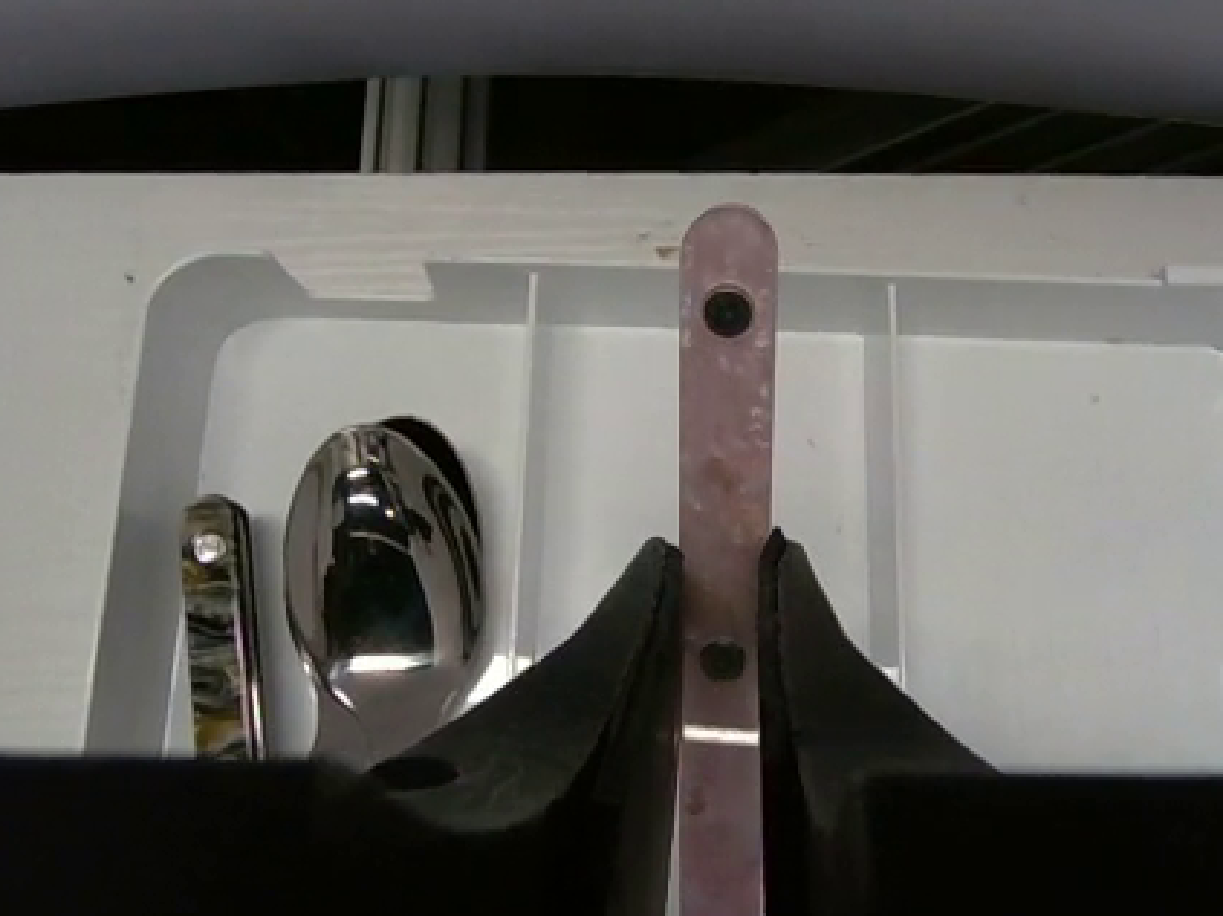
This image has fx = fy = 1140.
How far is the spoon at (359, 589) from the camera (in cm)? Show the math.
Physical span ~ 3.9 cm
Endpoints: (287, 591), (481, 586)
Span in the image = sqrt((481 - 287)**2 + (591 - 586)**2) = 194 px
Depth = focal length * physical span / span in the image = 1140 * 3.9 / 194 = 22.9 cm
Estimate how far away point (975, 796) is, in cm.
3.4
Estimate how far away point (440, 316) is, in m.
0.27
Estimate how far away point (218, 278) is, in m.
0.25
